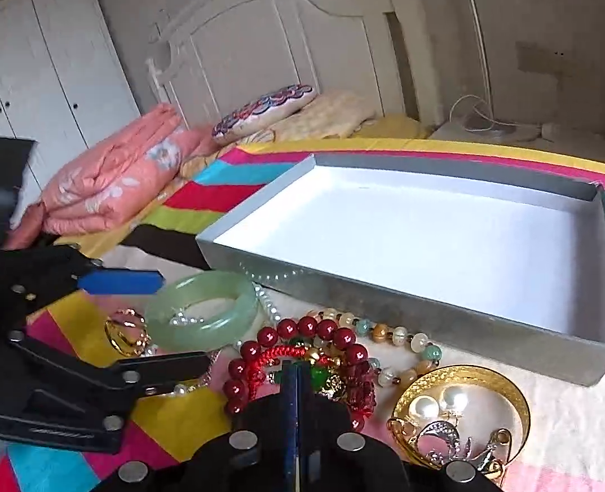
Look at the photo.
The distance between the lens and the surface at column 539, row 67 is 0.709 m.
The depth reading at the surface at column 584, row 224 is 0.201 m.
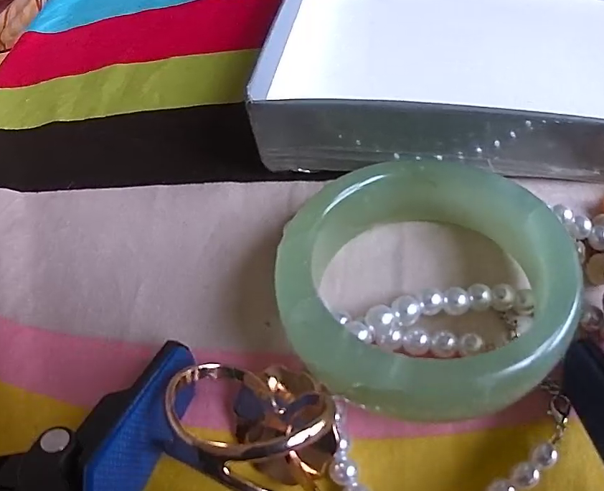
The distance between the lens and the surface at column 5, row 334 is 0.137 m.
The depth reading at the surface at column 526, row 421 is 0.098 m.
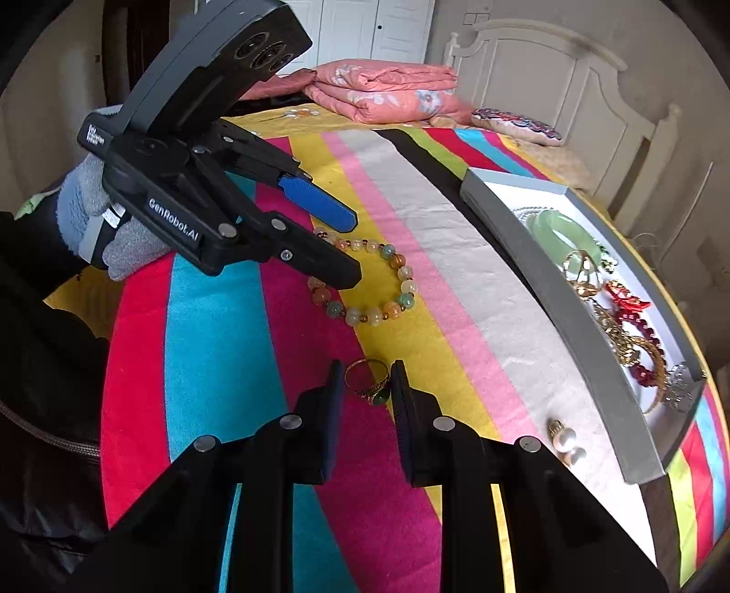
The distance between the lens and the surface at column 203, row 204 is 0.089 m.
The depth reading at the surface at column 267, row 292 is 0.159 m.
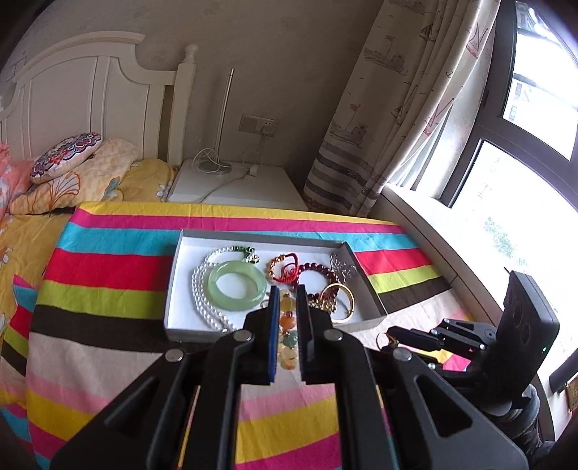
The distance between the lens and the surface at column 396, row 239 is 0.543 m.
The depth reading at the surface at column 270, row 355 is 0.074 m.
